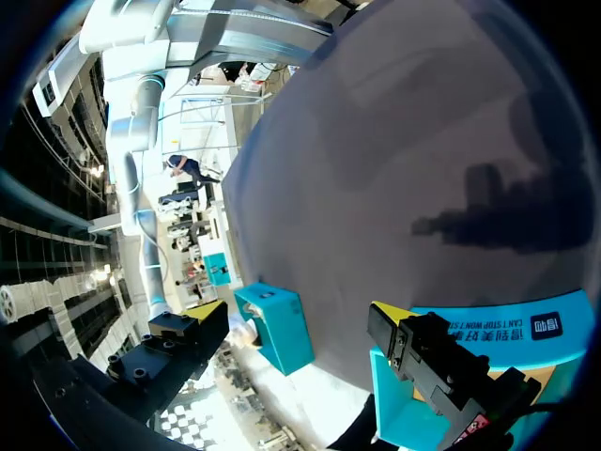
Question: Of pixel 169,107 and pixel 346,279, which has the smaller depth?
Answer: pixel 346,279

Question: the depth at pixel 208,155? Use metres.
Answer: 3.880 metres

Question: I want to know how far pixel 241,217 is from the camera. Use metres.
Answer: 0.975 metres

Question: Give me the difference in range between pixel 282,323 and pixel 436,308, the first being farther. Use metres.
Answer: 0.333 metres

